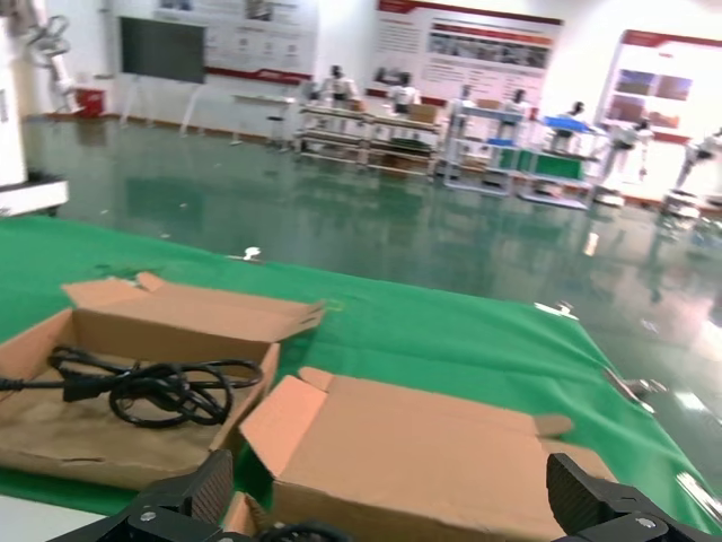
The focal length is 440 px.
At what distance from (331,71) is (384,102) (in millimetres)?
854

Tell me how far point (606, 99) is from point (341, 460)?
6.852m

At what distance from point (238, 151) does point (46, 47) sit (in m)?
3.664

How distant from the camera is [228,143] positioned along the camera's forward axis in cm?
653.7

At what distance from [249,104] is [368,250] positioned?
3.907 m

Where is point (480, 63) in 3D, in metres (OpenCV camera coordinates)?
(1.592, -2.869, 5.998)

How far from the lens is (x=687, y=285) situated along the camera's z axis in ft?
13.069

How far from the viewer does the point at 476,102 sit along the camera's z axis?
603.0 cm

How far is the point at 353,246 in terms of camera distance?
11.874 feet

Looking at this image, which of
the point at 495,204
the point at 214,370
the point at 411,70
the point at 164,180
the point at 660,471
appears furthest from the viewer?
the point at 411,70

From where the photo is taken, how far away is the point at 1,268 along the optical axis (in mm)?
694

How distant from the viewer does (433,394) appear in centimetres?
51.6

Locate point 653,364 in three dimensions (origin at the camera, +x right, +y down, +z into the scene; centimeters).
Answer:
(169.7, 52.7, 255.7)

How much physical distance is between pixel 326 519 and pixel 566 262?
4185mm

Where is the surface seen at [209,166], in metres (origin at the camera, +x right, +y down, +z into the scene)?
(-1.865, -1.299, 5.333)

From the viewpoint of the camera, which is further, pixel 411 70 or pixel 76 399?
pixel 411 70

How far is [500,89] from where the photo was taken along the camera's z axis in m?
6.047

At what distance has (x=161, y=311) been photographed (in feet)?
1.876

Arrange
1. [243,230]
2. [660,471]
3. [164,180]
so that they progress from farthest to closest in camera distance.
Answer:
[164,180] > [243,230] > [660,471]

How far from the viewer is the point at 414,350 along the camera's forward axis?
63.2 cm

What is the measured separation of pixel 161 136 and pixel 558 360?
6890 millimetres

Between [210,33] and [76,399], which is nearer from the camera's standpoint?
[76,399]

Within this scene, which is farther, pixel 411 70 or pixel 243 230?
pixel 411 70
